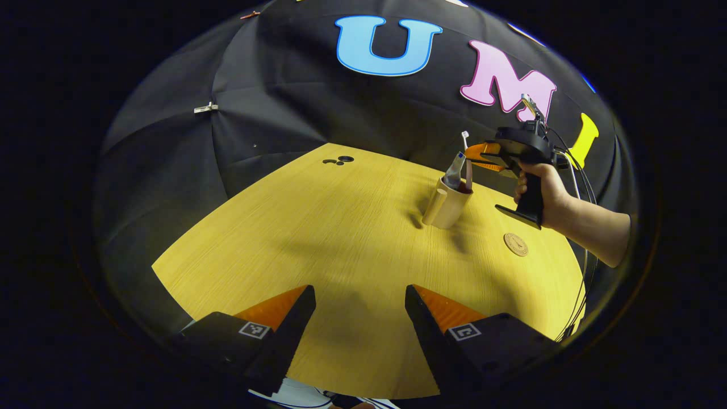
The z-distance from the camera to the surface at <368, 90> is 44.9 cm.
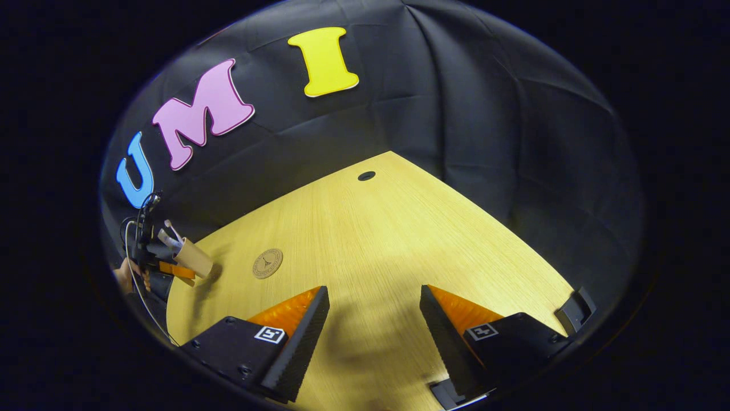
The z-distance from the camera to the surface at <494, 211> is 53.2 cm.
